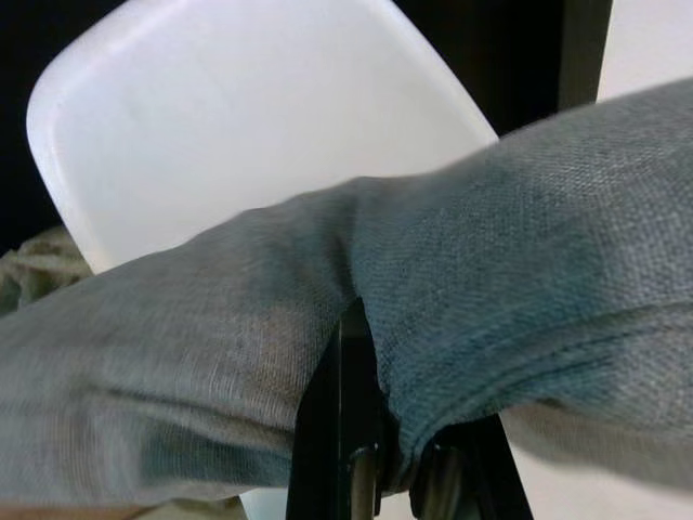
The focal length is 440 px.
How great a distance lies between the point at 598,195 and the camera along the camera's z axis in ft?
0.215

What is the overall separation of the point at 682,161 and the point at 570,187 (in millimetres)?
16

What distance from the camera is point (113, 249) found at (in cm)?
39.3

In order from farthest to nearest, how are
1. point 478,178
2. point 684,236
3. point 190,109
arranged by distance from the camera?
point 190,109, point 478,178, point 684,236

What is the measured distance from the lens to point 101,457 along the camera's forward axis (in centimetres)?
10.7

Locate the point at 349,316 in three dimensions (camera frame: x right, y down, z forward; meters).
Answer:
(0.001, 0.012, 0.087)

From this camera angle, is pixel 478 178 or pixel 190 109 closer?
pixel 478 178

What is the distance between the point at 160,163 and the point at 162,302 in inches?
12.56

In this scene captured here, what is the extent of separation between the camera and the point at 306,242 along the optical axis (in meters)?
0.119

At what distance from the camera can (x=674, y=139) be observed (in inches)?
2.71

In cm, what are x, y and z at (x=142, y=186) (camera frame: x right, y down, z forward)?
(-18.2, -6.3, 39.2)

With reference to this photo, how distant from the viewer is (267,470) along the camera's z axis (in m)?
0.097

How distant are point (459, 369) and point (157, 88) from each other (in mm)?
389

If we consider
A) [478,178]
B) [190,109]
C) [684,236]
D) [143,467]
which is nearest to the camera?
[684,236]

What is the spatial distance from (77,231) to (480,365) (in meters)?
0.403

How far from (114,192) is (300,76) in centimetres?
19.3

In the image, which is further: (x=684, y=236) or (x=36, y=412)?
(x=36, y=412)

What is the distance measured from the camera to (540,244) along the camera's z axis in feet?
0.212

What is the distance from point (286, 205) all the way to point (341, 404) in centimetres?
8.4

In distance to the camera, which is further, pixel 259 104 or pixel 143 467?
pixel 259 104

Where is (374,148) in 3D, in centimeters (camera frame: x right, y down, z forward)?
(2.7, -10.2, 41.7)

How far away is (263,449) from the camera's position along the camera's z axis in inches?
3.72

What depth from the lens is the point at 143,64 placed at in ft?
1.193
